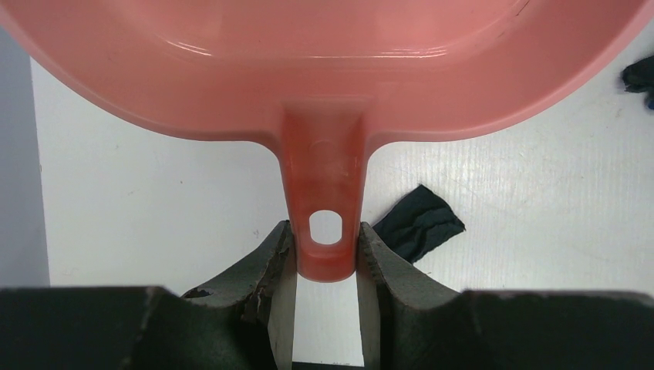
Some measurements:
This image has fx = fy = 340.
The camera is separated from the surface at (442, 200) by 28.2 cm.
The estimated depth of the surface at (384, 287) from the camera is 7.7 cm.
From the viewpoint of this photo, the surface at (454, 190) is 28.5 cm away.
